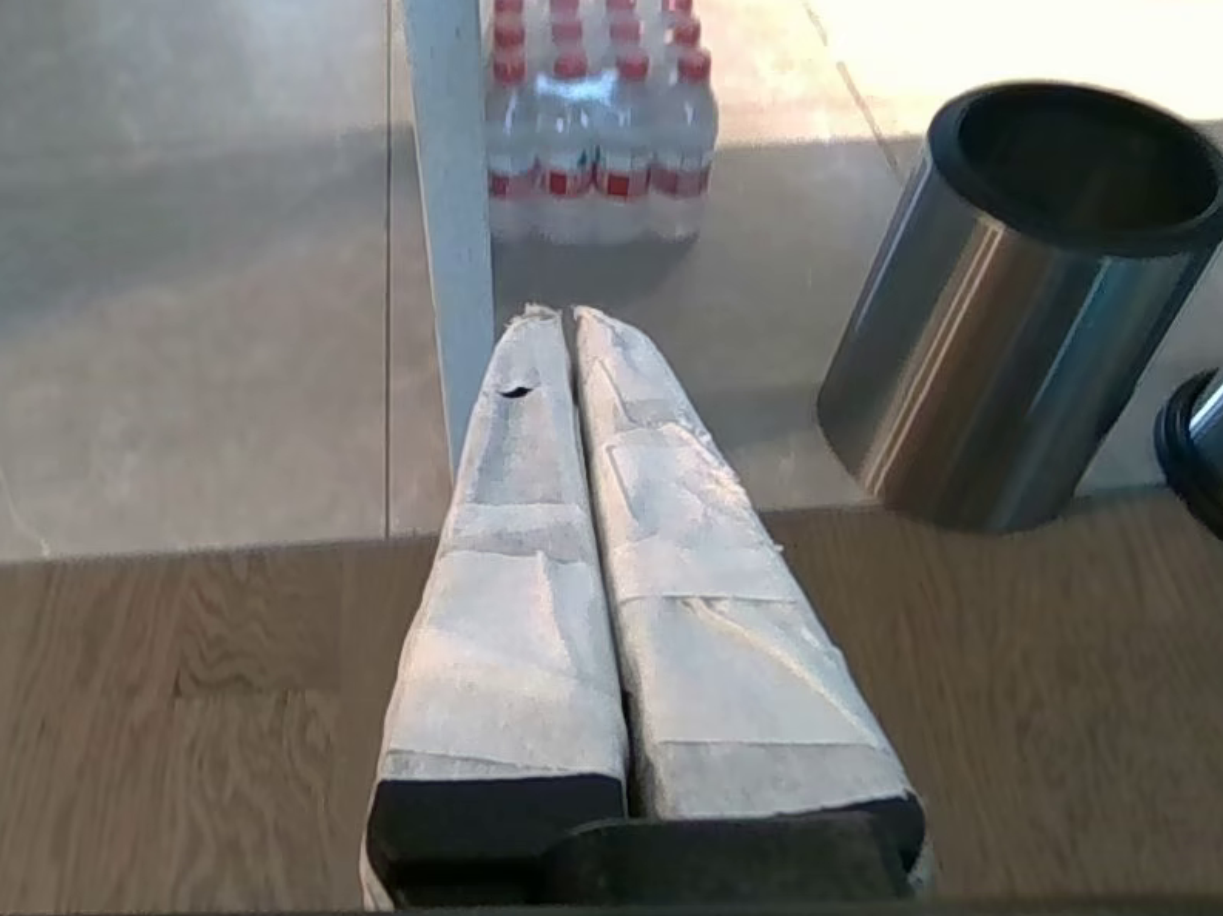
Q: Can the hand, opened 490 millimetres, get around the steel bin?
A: yes
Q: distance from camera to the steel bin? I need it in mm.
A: 708 millimetres or so.
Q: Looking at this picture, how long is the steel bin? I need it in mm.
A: 377 millimetres, roughly.
